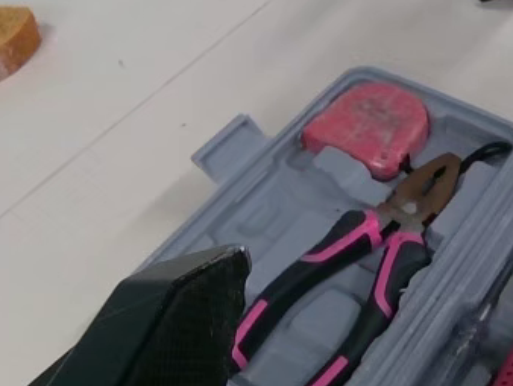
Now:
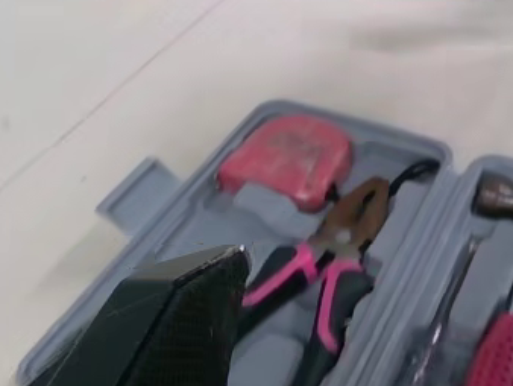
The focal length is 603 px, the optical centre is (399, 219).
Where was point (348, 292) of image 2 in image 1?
[407, 262]
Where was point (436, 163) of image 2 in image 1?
[509, 146]
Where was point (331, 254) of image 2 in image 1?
[396, 224]
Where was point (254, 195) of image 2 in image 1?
[332, 158]
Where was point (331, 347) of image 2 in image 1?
[385, 311]
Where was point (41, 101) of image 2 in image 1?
[152, 46]
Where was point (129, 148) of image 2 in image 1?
[225, 99]
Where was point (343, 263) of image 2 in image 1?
[406, 234]
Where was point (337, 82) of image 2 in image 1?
[425, 53]
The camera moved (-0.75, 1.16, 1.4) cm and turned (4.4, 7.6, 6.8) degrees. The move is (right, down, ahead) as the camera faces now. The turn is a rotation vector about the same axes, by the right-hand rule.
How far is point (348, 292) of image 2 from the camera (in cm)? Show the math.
Match in image 1: (407, 262)
Lens distortion: small
Corrected for the turn = (407, 262) rotated by (-4.4, -7.6, -6.8) degrees = (334, 313)
Shift in y = 313 − 292 = 21 px
Pixels from centre = 313 − 219 = 94 px
Depth = (focal length × move down − pixels from centre × move ahead) ÷ shift = (603 × 1.16 − 94 × 1.4) ÷ 21 = (699.48 − 131.6) ÷ 21 = 567.88 ÷ 21 = 27.0 cm
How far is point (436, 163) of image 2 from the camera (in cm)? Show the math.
Match in image 1: (509, 146)
Lens distortion: small
Corrected for the turn = (509, 146) rotated by (-4.4, -7.6, -6.8) degrees = (421, 186)
Shift in y = 186 − 163 = 23 px
Pixels from centre = 186 − 219 = -33 px
Depth = (focal length × move down − pixels from centre × move ahead) ÷ shift = (603 × 1.16 − (-33) × 1.4) ÷ 23 = (699.48 − (-46.2)) ÷ 23 = 745.68 ÷ 23 = 32.4 cm
